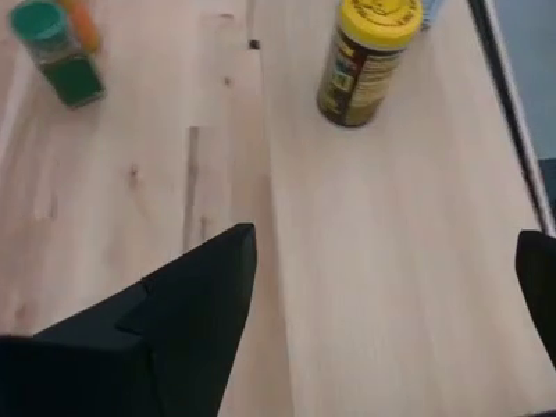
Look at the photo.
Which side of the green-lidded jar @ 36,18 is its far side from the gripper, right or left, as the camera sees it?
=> left
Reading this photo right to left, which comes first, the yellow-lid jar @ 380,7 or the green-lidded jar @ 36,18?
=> the yellow-lid jar
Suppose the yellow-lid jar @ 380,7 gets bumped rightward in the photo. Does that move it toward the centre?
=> no
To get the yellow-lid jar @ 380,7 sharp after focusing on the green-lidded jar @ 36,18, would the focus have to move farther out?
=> no
